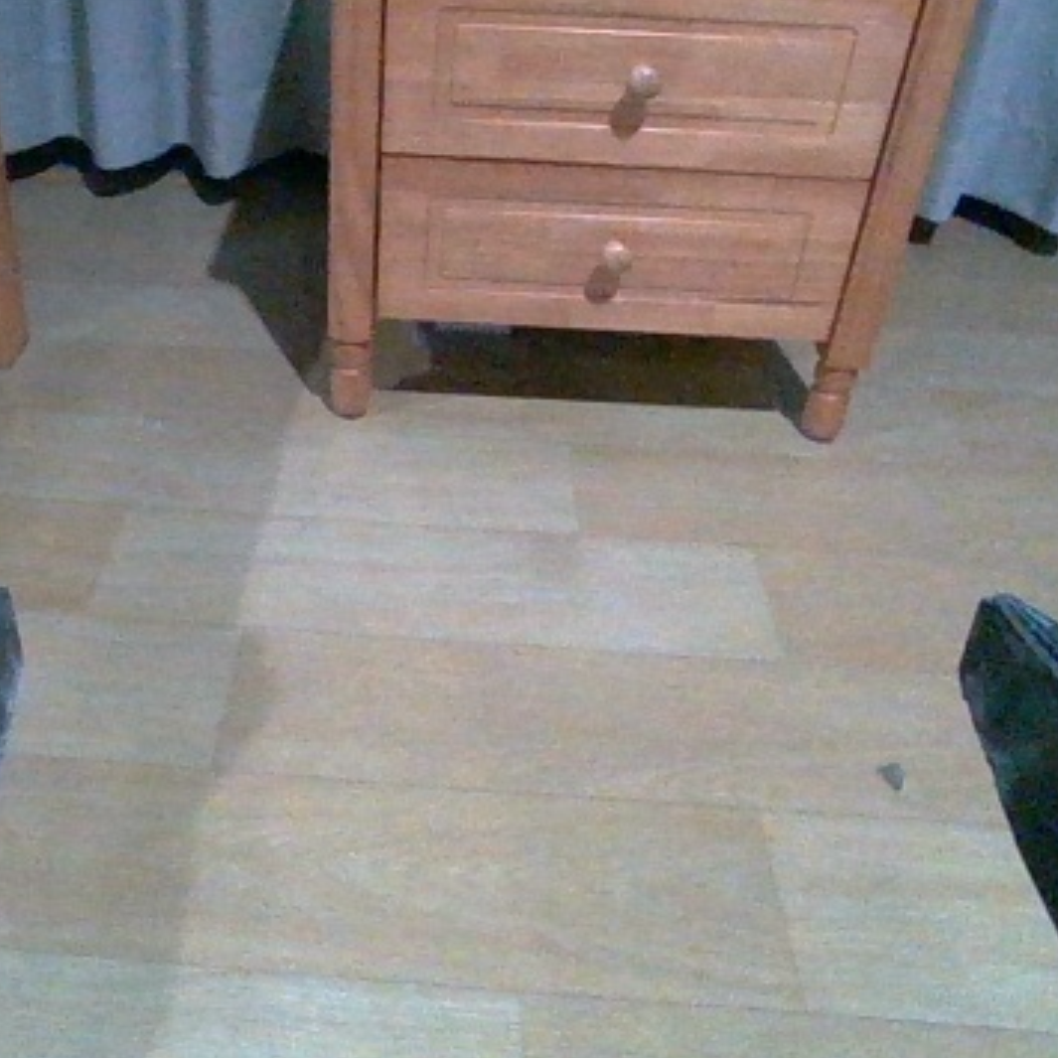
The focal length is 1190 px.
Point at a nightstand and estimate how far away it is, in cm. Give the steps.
Position in the image: (657, 10)
Endpoints: (331, 84), (944, 115)
Apparent size = sqrt((944 - 331)^2 + (115 - 84)^2) = 614 px
Physical size: about 43.5 cm
Distance = focal length * physical size / apparent size = 1190 * 43.5 / 614 = 84.3 cm
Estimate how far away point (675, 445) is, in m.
1.009
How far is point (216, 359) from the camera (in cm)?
111.1
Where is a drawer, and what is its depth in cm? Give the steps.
Position in the image: (517, 58)
Endpoints: (387, 54), (899, 81)
Apparent size = sqrt((899 - 387)^2 + (81 - 54)^2) = 513 px
Physical size: about 36.1 cm
Distance = focal length * physical size / apparent size = 1190 * 36.1 / 513 = 83.7 cm
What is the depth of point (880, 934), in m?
0.617
